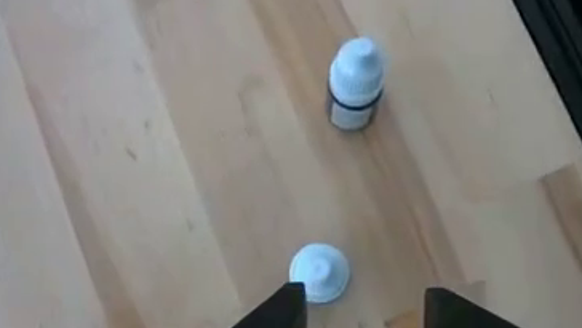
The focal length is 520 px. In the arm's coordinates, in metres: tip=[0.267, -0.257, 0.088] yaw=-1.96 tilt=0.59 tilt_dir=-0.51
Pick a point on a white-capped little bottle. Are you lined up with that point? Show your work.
White-capped little bottle: pixel (318, 271)
Going straight down, the gripper lands at: (331, 320)
Gap right in the picture ≈ -0.008 m
Gap up in the picture ≈ 0.012 m
Picture right, in the arm's axes = (cos(yaw), sin(yaw)) = (cos(-1.96), sin(-1.96)) = (-0.379, -0.925)
Picture up, in the arm's axes = (-sin(yaw), cos(yaw)) = (0.925, -0.379)
Move = gap right × picture right + gap up × picture up = -0.008 × (-0.379, -0.925) + 0.012 × (0.925, -0.379) = (0.014, 0.003) m
New position = tip + move = (0.267, -0.257) + (0.014, 0.003) = (0.281, -0.254) m
Length of the move = √(0.014² + 0.003²) = 0.014 m
Lined up (within 0.02 m)? 0.014 < 0.02, so yes
